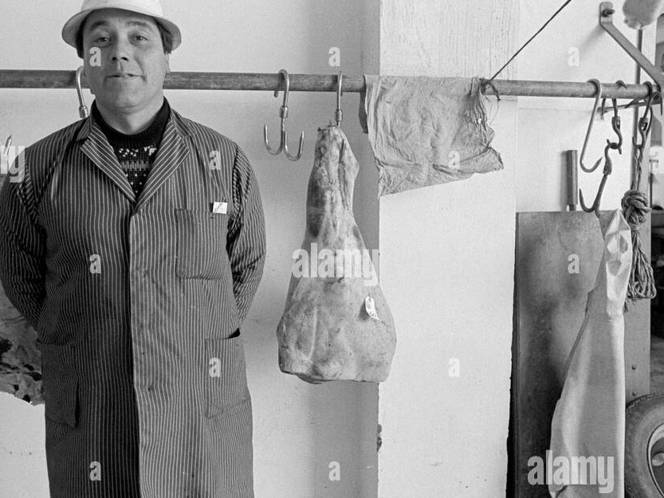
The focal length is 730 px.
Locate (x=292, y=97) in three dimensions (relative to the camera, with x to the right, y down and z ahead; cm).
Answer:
(-11, -42, 208)

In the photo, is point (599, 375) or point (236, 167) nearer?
point (236, 167)

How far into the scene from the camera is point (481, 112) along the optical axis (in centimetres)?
186

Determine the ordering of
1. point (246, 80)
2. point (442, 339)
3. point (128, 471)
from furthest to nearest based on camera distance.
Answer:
point (442, 339) > point (246, 80) > point (128, 471)

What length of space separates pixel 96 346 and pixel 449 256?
3.37ft

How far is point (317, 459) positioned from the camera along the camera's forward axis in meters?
2.18

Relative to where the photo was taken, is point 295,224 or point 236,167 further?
point 295,224

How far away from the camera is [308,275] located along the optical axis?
5.86 feet

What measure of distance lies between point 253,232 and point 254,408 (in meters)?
0.67

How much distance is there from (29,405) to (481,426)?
128cm

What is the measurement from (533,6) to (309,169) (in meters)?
0.82

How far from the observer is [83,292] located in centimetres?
143

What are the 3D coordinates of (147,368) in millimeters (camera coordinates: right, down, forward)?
(-359, 233, 1407)

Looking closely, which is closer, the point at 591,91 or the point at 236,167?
the point at 236,167

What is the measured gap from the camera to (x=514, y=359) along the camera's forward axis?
215 cm

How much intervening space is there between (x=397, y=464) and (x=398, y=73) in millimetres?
1084

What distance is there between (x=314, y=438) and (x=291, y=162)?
2.69 feet

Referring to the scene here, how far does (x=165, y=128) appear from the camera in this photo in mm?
1526

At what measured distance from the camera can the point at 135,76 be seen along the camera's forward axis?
58.2 inches

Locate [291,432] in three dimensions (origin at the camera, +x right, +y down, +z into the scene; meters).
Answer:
(-0.12, 0.55, 2.15)

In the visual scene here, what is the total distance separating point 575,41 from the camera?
2247 millimetres

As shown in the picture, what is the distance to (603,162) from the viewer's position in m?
2.32

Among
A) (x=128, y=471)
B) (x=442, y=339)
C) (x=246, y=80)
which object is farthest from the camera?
(x=442, y=339)
